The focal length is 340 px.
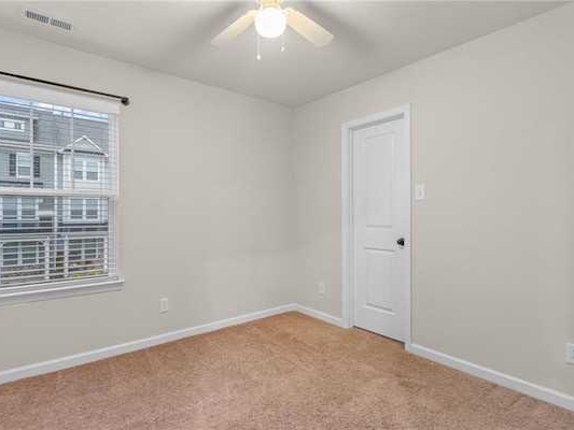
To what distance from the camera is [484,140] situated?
2.42 m

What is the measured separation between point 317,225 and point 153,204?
1730 millimetres

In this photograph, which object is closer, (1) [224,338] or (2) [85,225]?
(2) [85,225]

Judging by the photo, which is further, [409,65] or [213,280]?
[213,280]

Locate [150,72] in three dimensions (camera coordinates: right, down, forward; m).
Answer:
(-1.21, -1.26, 2.95)

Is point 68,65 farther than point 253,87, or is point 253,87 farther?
point 253,87

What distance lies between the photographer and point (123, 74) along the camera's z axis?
9.20ft

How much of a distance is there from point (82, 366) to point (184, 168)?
1819 mm

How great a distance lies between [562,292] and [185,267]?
2846mm

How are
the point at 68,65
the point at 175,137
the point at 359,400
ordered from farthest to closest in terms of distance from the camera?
the point at 175,137
the point at 68,65
the point at 359,400

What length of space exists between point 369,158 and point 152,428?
274 centimetres

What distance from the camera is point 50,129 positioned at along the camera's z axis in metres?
2.49

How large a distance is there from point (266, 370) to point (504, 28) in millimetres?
2924

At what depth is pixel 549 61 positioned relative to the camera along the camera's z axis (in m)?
2.13

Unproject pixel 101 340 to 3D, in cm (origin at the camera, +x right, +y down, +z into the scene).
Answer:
(-150, 101, 269)

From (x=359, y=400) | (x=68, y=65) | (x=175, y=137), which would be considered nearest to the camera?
(x=359, y=400)

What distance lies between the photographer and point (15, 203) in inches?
92.5

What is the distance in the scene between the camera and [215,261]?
11.1ft

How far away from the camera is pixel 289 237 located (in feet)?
13.2

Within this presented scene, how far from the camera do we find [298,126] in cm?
399

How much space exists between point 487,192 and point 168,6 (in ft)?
8.01

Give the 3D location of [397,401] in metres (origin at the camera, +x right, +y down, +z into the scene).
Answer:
(0.69, 1.16, 2.12)

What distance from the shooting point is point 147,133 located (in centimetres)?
293
